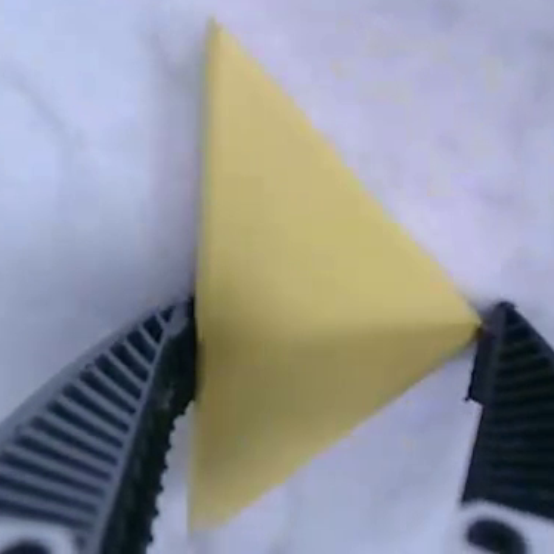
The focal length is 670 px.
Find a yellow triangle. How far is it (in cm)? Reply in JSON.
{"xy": [324, 310], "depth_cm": 11.5}
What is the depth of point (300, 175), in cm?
10.4
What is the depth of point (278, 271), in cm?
11.2
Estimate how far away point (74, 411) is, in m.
0.094
